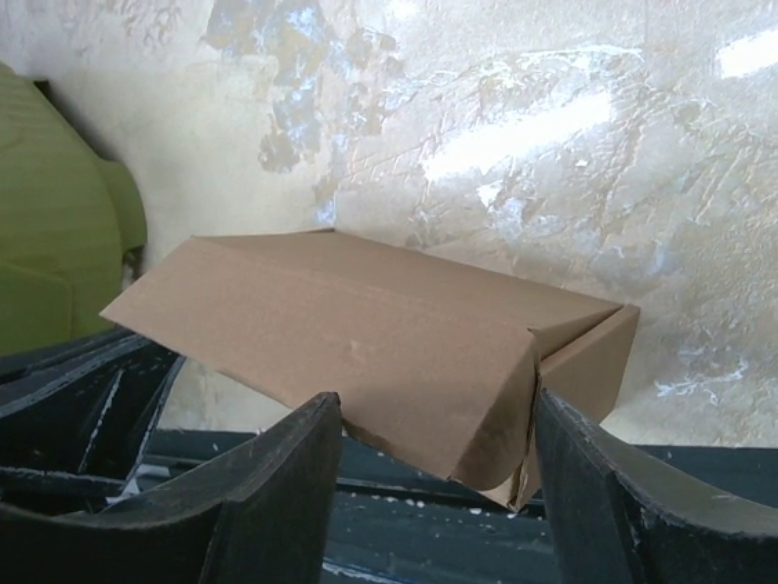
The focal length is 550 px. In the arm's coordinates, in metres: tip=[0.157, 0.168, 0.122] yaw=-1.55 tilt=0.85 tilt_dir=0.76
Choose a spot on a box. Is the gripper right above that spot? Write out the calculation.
Box: at (436, 351)
Where the gripper would land: (437, 404)
Offset right in the picture: about -0.010 m
Offset up in the picture: about 0.011 m
Picture right, in the arm's axes = (cos(yaw), sin(yaw)) = (cos(-1.55), sin(-1.55)) = (0.021, -1.000)
Picture up, in the arm's axes = (-sin(yaw), cos(yaw)) = (1.000, 0.021)
Move = offset right * picture right + offset up * picture up = -0.010 * (0.021, -1.000) + 0.011 * (1.000, 0.021) = (0.011, 0.010) m
Goal = tip + move = (0.157, 0.168) + (0.011, 0.010) = (0.168, 0.178) m
Distance to move = sqrt(0.011^2 + 0.010^2) = 0.015 m
Lined up (within 0.02 m)? 0.015 < 0.02, so yes
